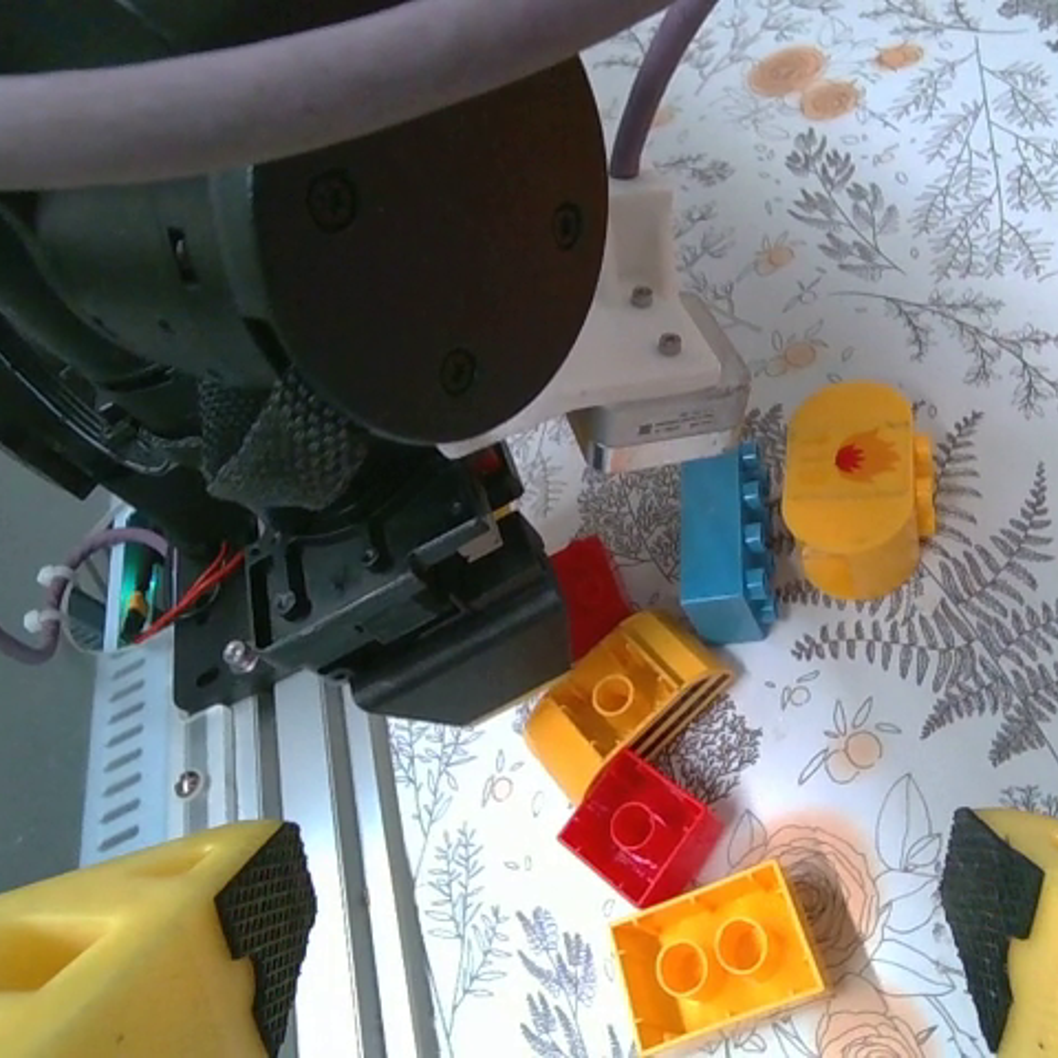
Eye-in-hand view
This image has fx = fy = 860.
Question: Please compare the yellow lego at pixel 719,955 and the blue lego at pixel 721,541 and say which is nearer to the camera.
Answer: the yellow lego

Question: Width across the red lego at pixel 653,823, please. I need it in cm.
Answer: 3.7cm

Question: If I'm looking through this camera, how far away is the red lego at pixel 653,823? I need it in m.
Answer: 0.233m

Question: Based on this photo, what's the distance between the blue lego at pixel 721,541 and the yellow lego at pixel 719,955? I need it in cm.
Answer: 11.4cm

